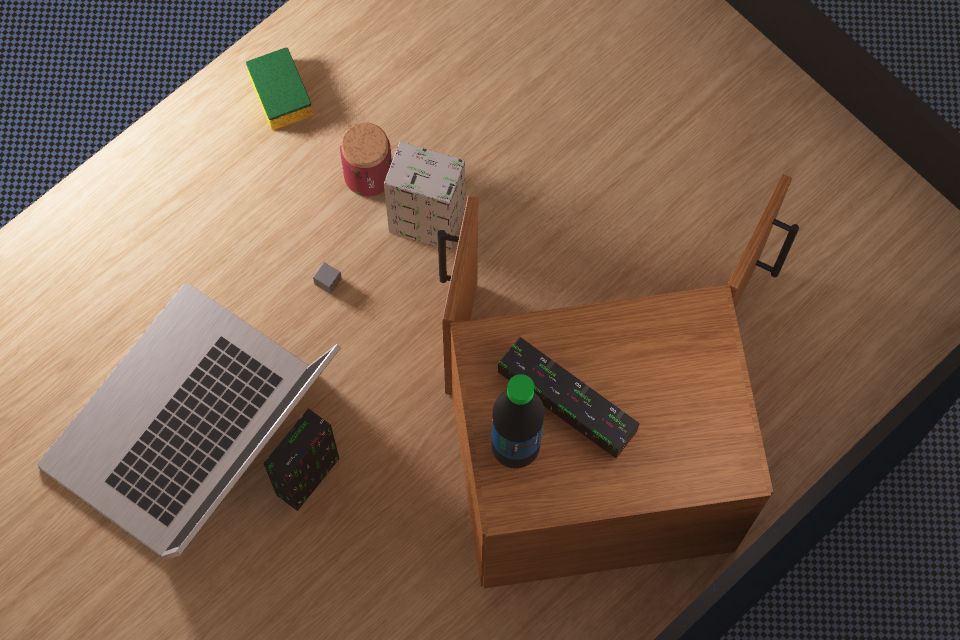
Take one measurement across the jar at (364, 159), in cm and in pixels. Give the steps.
Real size: about 6.9 cm
Edges: (342, 162), (390, 156)
Size in pixels = sqrt((390 - 342)^2 + (162 - 156)^2) = 48 px
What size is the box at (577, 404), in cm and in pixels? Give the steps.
Real size: about 18.4 cm
Edges: (507, 353), (628, 441)
Size in pixels = sqrt((628 - 507)^2 + (441 - 353)^2) = 150 px
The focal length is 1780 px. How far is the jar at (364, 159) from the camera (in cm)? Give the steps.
Distance = focal length * real size / size in pixels = 1780 * 6.9 / 48 = 255.9 cm
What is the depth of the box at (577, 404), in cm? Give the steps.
Distance = focal length * real size / size in pixels = 1780 * 18.4 / 150 = 218.3 cm
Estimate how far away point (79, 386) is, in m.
2.54
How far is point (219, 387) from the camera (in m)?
2.53
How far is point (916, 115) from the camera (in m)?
2.56
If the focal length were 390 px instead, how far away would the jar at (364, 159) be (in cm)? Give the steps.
Distance = focal length * real size / size in pixels = 390 * 6.9 / 48 = 56.1 cm
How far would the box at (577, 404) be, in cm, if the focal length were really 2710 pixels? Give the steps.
Distance = focal length * real size / size in pixels = 2710 * 18.4 / 150 = 332.4 cm
